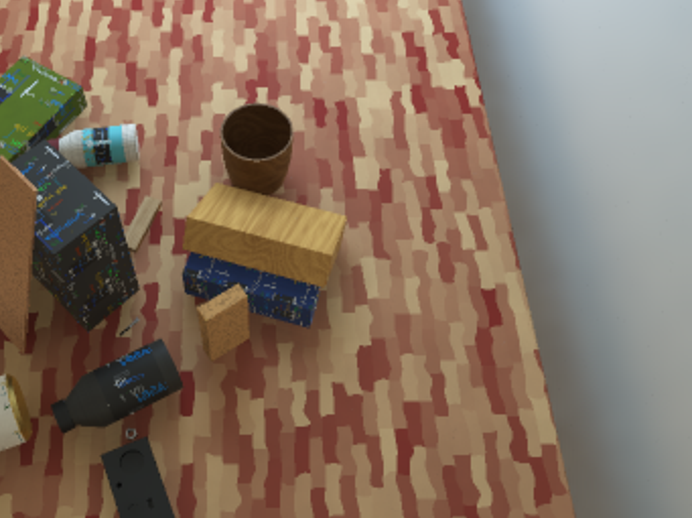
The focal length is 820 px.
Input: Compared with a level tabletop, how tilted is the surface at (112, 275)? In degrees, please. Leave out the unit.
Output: 90
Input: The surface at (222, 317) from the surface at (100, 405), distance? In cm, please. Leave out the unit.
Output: 13.9
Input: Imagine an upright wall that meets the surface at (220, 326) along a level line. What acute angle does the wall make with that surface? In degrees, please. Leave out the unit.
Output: 1
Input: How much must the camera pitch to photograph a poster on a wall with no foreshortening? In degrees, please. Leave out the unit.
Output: 61
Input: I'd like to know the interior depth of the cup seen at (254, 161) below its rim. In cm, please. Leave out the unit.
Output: 8.0
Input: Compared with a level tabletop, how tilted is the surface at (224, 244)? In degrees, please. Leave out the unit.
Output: 56
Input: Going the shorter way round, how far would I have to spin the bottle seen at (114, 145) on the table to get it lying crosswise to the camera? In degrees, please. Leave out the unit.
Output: 11
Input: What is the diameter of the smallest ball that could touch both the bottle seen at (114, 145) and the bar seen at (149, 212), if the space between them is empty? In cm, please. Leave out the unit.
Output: 4.7
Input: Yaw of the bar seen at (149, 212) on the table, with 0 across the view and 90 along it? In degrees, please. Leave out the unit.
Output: 73
